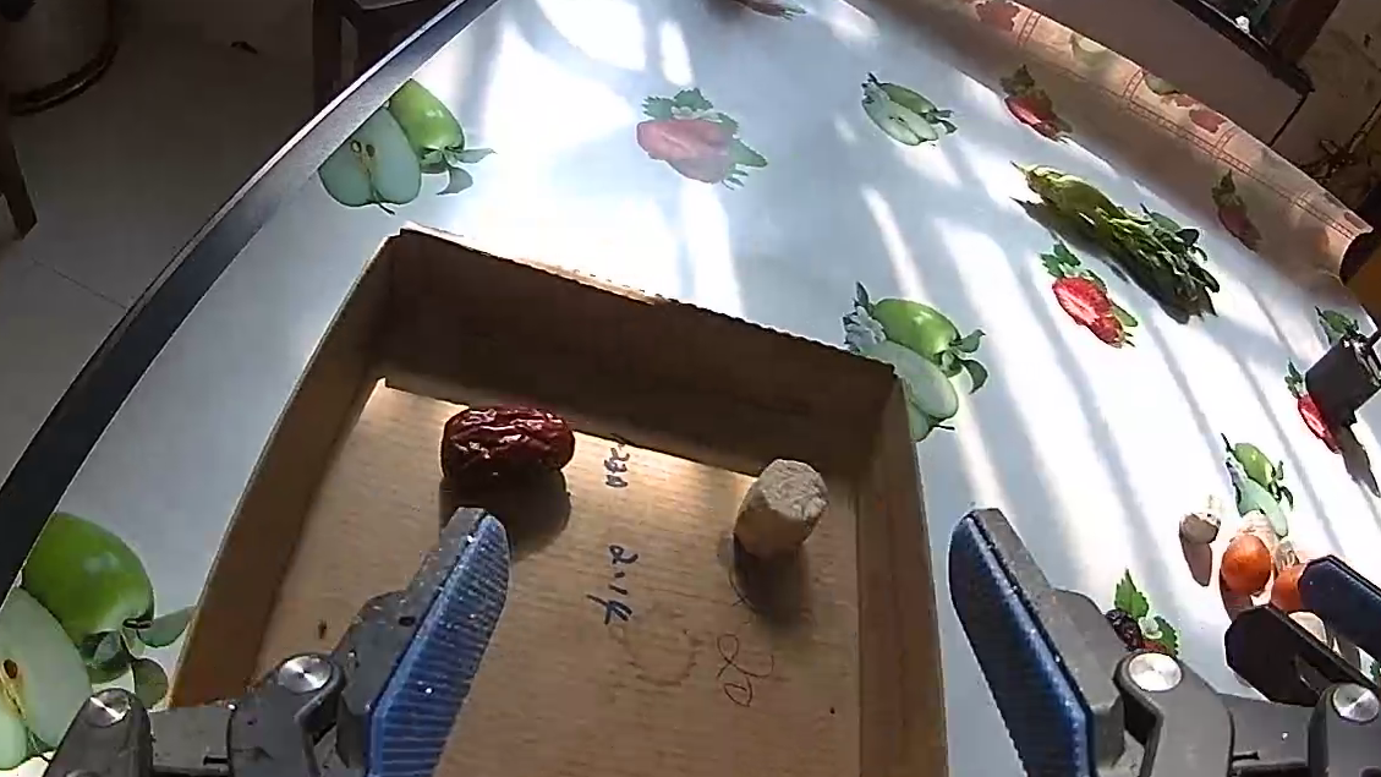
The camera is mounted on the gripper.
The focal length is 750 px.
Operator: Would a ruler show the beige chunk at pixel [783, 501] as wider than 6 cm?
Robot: nope
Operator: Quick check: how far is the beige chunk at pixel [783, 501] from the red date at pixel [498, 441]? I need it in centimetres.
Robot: 9.2 cm
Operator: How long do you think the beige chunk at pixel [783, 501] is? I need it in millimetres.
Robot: 36 mm
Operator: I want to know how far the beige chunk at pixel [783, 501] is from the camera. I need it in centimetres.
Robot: 23.8 cm
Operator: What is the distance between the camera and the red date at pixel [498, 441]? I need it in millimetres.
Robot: 222 mm
